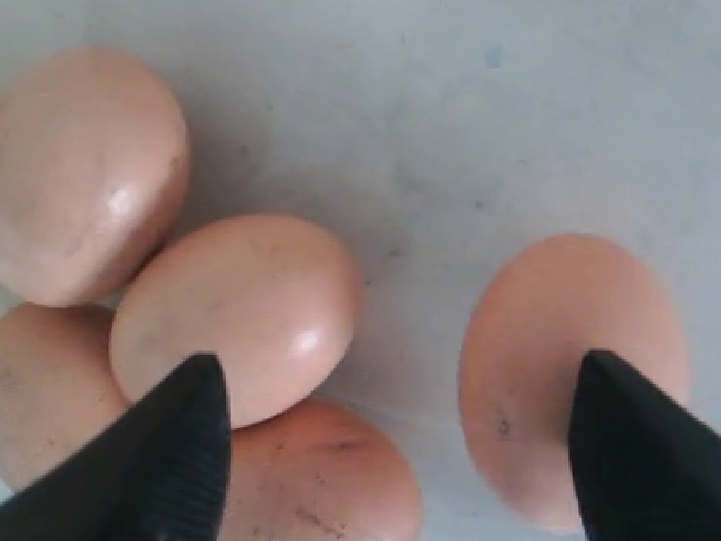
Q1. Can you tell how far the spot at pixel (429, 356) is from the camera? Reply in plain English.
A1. Looking through the camera, the spot at pixel (429, 356) is about 189 mm away.

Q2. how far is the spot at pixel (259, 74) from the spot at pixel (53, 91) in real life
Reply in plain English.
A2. The Euclidean distance from the spot at pixel (53, 91) to the spot at pixel (259, 74) measures 44 mm.

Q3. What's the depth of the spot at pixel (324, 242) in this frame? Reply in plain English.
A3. From the viewpoint of this photo, the spot at pixel (324, 242) is 157 mm away.

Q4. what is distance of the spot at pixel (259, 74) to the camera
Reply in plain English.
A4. The distance from the camera to the spot at pixel (259, 74) comes out to 174 mm.

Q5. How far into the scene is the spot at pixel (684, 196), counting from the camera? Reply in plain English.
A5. From where the picture was taken, the spot at pixel (684, 196) is about 156 mm away.

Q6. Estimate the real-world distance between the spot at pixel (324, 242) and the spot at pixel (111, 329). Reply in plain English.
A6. From the spot at pixel (324, 242) to the spot at pixel (111, 329) it is 47 mm.

